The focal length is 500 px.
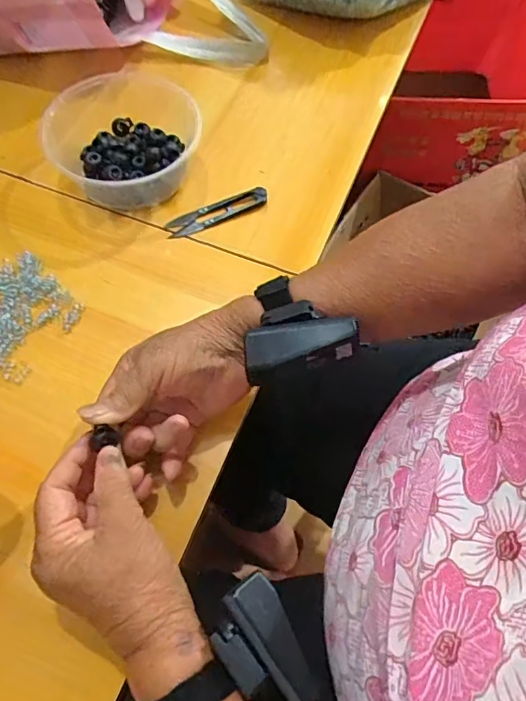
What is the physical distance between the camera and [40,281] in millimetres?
436

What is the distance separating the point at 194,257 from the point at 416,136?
0.564 m

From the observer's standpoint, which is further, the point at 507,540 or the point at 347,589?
the point at 347,589

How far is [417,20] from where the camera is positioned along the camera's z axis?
24.60 inches

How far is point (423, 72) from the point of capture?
108.6cm

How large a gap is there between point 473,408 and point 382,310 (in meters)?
0.095

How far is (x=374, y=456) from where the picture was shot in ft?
1.122

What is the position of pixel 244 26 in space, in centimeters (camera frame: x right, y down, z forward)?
(-2.1, -38.4, 58.9)

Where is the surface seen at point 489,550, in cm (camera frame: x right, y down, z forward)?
(9.4, 8.3, 20.7)

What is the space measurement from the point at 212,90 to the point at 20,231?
0.908 ft

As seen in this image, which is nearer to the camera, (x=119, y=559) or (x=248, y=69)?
(x=119, y=559)

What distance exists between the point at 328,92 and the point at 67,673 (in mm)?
634

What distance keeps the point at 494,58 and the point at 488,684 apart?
1.177 meters

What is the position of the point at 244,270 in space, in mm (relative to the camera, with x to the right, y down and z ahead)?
(-17, -73, 454)

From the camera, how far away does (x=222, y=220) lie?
475 mm

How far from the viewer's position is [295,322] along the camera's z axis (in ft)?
0.992

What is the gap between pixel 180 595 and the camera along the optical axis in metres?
0.288

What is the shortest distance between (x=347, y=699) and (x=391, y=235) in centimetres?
27.3

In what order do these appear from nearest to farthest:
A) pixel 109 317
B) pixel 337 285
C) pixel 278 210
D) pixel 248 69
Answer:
pixel 337 285
pixel 109 317
pixel 278 210
pixel 248 69

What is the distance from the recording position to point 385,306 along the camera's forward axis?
12.13 inches

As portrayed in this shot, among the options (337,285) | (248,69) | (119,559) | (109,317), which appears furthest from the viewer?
(248,69)

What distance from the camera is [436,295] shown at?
0.299 metres

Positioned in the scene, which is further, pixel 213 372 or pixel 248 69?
pixel 248 69
